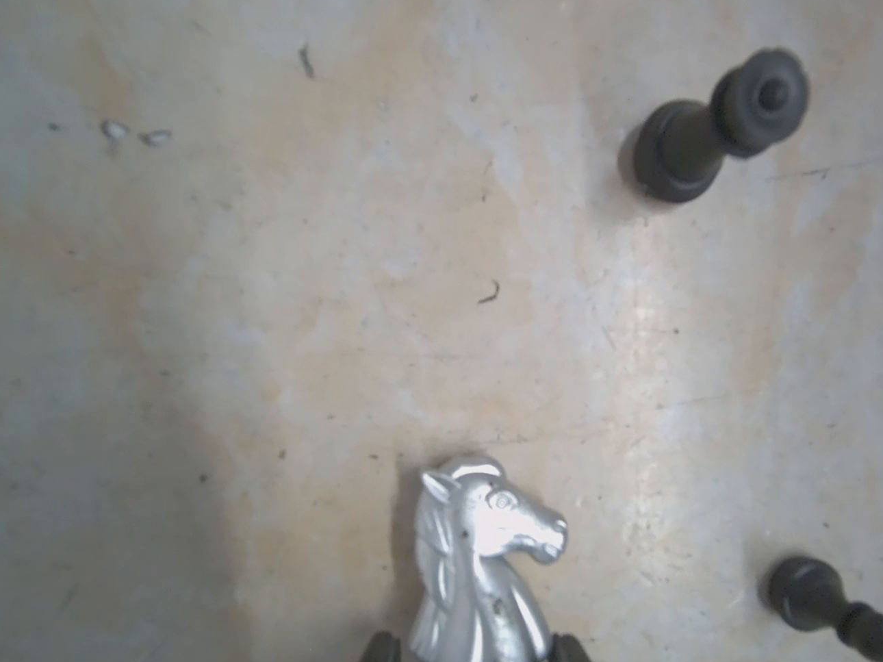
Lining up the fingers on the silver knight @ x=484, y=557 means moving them 0.5 cm right and 2.5 cm up.
